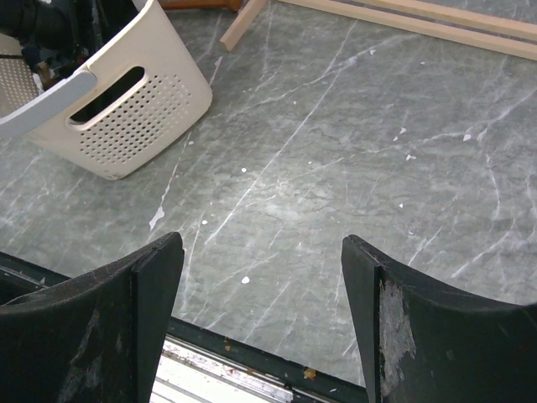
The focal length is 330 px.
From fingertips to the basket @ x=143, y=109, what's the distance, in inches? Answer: ~14.9in.
